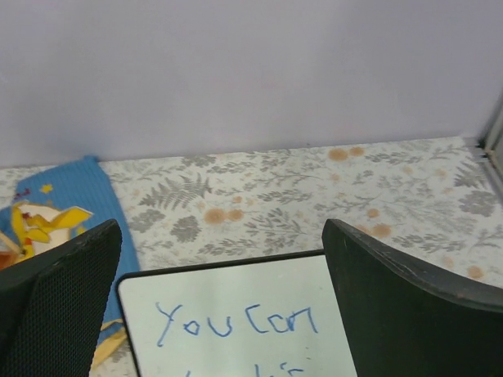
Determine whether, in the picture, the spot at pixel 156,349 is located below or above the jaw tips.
below
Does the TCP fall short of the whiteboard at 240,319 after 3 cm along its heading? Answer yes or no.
yes
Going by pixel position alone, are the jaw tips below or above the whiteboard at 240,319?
above
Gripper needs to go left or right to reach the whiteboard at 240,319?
right
